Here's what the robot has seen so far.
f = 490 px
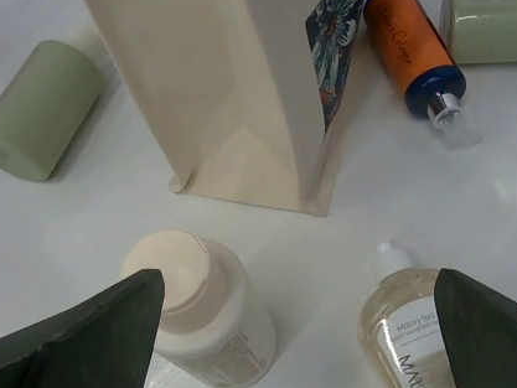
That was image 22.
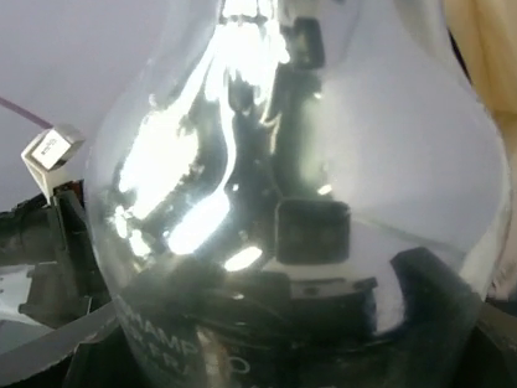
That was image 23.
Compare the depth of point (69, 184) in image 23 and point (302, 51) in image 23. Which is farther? point (69, 184) in image 23
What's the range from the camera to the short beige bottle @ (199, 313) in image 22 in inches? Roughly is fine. 10
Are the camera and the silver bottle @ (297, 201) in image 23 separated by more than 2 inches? Yes.
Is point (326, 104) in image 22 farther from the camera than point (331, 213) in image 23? Yes.
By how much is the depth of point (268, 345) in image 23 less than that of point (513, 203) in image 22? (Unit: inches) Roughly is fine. 13
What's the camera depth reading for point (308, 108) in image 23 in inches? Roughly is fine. 3
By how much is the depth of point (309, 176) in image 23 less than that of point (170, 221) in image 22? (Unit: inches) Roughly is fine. 15
